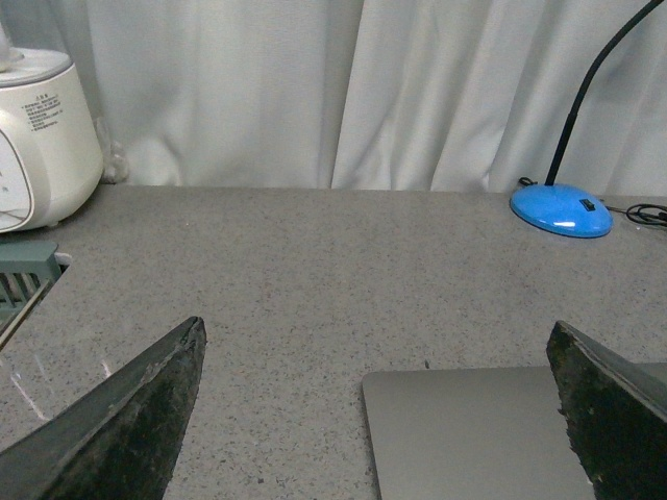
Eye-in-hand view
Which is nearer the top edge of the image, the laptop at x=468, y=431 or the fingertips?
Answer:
the fingertips
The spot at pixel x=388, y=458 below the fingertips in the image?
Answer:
yes
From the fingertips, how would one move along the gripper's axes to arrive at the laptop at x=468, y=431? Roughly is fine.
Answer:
89 millimeters right; 196 millimeters down; 119 millimeters forward
